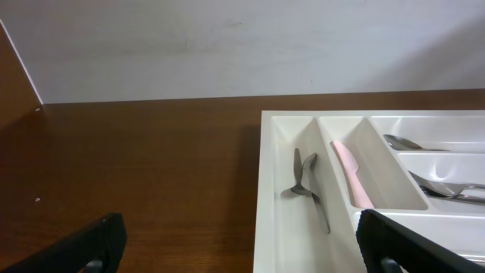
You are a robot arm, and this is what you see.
1. Would the gripper have to move left or right to meet the metal utensil near (298, 189)?
right
2. How long is a straight line from the fingertips to the silver utensil near (308, 164)? Measure in m.
around 0.297 m
3. Say the depth of the fork near (450, 189). Measure in m.
around 0.312 m
4. Is the gripper more to the left than the fork near (450, 189) is?
yes
5. How far does the hand need to go straight ahead to be even with the metal utensil near (298, 189)? Measure in m.
around 0.200 m
